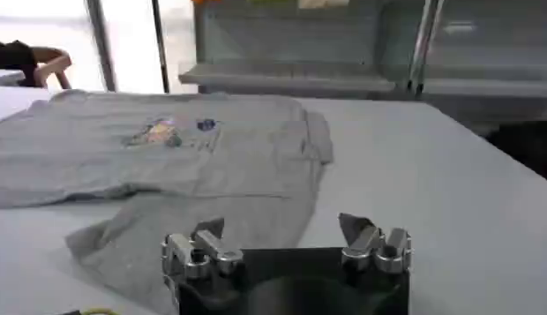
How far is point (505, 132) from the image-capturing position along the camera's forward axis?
1.331 meters

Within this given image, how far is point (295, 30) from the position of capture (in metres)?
1.458

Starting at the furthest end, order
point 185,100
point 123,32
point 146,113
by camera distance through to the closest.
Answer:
point 123,32, point 185,100, point 146,113

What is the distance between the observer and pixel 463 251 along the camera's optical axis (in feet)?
0.835

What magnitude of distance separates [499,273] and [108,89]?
7.080 ft

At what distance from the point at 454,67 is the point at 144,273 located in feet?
5.551

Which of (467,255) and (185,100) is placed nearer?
(467,255)

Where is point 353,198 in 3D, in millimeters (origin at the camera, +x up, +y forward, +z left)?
(-46, 329, -90)

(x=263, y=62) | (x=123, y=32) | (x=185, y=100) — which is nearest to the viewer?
(x=185, y=100)

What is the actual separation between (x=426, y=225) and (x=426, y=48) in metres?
0.940

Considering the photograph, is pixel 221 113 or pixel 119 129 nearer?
pixel 119 129

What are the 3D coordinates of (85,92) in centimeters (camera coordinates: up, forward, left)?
(15.8, 70.9, 45.6)

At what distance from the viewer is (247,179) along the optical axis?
0.359m

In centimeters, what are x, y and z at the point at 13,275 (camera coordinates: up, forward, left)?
(-9.1, 22.5, 20.1)

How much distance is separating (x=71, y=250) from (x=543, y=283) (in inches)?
15.17

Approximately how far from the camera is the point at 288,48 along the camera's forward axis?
149.5cm

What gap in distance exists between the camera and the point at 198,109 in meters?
0.607

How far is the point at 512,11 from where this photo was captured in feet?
4.423

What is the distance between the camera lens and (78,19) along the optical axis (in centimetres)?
176.0

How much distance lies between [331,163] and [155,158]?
24.4cm

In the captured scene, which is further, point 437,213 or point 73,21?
point 73,21

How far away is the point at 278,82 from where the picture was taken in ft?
3.933

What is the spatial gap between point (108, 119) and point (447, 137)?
2.016 feet
